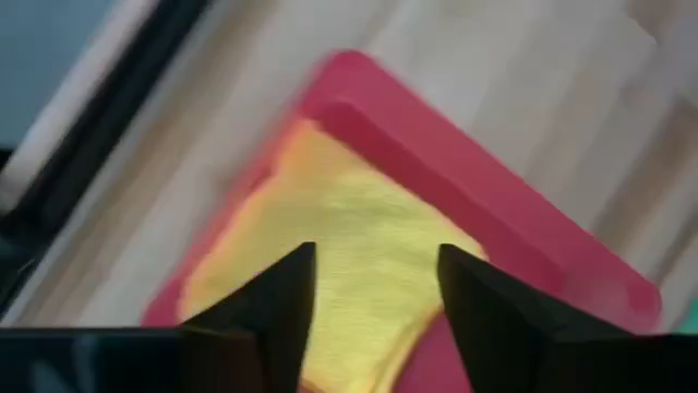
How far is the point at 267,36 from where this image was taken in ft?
0.771

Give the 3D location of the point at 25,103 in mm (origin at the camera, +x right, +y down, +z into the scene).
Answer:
(-202, -60, 217)

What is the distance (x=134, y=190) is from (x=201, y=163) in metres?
0.046

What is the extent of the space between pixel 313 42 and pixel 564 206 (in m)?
0.230

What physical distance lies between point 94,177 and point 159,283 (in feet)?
0.265

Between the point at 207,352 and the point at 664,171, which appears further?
the point at 664,171

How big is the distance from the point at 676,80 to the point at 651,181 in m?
0.084

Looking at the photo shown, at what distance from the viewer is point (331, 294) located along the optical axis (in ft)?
0.821

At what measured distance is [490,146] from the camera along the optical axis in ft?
0.872

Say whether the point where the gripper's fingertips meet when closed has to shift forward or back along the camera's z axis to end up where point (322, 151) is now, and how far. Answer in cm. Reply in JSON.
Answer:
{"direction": "forward", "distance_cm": 13.7}

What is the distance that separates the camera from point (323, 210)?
24.8 cm

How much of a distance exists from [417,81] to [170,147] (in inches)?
6.91

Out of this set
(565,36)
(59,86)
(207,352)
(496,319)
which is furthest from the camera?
(565,36)

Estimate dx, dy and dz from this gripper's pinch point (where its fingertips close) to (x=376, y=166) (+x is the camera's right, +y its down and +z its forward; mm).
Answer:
(8, -43, 144)

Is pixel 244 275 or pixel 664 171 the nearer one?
pixel 244 275

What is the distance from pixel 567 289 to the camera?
0.287 m

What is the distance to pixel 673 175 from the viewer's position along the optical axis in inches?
11.49

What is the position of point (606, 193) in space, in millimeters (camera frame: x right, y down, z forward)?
(208, -5, 284)

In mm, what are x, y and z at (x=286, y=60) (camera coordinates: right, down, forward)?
(-44, -94, 238)

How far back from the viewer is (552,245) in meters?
0.281

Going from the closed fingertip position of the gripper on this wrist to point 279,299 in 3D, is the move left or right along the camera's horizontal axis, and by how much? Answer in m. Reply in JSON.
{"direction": "left", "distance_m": 0.024}

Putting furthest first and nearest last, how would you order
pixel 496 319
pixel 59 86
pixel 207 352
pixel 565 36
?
pixel 565 36 → pixel 59 86 → pixel 496 319 → pixel 207 352

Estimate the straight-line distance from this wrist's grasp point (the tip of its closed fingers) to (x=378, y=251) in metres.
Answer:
0.145

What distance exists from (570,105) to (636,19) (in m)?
0.085

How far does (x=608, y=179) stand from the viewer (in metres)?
0.283

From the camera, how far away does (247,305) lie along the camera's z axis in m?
0.065

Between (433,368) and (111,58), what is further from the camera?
(433,368)
